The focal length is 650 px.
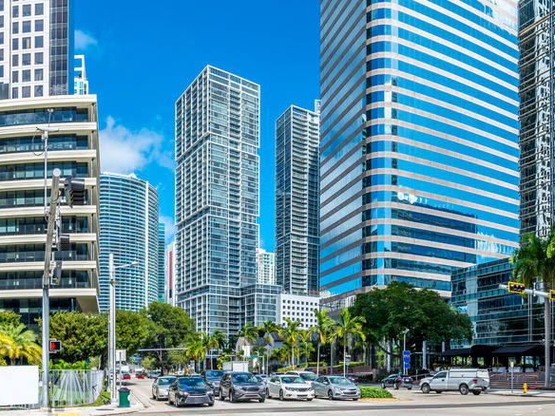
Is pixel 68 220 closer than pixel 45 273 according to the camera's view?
No

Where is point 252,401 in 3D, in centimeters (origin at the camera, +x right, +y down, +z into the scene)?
(-157, 1203, 4044)

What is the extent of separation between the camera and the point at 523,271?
187ft

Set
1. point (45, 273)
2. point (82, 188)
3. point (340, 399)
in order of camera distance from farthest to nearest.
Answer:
point (340, 399), point (45, 273), point (82, 188)

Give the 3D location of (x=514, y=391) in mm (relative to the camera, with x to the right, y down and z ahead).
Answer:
(18748, 14540, 51433)

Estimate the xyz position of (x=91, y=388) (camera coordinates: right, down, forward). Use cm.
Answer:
(-1058, 1031, 3702)

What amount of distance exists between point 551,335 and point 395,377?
27036 millimetres

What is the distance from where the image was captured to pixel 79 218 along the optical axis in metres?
73.4

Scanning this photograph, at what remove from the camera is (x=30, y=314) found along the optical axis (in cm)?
7121

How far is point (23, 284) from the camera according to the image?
70273 millimetres

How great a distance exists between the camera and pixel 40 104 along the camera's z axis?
2870 inches

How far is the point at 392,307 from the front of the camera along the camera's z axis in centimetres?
7364

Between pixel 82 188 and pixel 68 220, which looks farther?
pixel 68 220

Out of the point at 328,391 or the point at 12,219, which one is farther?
the point at 12,219

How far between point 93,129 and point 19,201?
444 inches

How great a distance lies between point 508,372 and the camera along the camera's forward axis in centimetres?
6672

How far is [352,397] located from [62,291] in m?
40.8

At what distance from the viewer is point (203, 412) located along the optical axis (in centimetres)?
2934

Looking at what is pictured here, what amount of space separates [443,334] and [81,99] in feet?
161

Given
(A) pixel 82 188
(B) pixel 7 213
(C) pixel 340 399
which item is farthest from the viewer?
(B) pixel 7 213

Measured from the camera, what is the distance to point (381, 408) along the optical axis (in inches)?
1251

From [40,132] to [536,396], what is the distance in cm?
3720

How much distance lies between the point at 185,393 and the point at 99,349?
34.9 m
